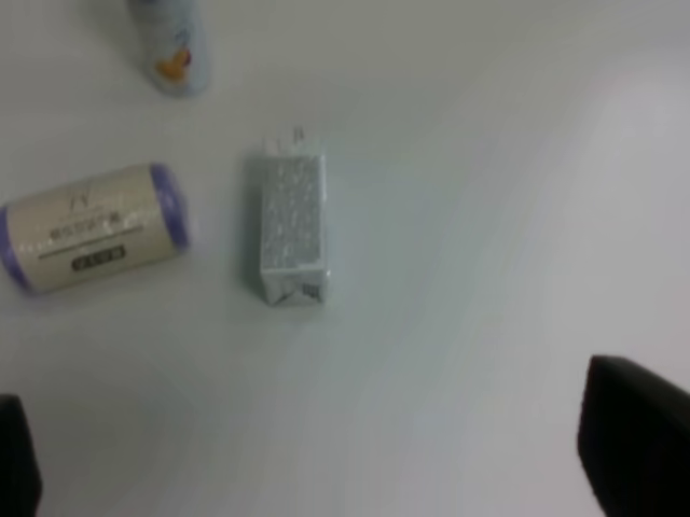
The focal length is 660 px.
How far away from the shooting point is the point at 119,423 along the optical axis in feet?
1.411

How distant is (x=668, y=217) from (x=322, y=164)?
0.266 metres

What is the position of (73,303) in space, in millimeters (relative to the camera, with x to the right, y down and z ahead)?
(-193, 22, 464)

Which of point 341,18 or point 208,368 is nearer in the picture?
point 208,368

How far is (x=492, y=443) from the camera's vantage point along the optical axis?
0.430m

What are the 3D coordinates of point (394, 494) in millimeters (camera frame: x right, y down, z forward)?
(27, 139, 415)

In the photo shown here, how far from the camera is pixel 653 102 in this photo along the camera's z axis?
0.545 m

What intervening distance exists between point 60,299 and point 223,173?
148 mm

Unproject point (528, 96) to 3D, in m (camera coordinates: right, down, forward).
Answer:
(0.145, -0.144, 0.545)

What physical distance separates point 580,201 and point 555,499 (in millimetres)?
220

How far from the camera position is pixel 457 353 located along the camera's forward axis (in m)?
0.455

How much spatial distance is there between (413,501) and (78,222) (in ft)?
0.908

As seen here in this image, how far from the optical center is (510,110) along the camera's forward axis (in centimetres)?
53.9

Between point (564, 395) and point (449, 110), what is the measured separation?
242mm

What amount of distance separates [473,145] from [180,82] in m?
0.235

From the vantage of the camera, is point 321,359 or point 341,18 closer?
point 321,359

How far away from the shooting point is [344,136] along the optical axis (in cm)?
52.6

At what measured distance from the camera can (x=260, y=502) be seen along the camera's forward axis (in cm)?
41.1

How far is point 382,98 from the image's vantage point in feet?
1.775

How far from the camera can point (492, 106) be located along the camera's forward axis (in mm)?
540
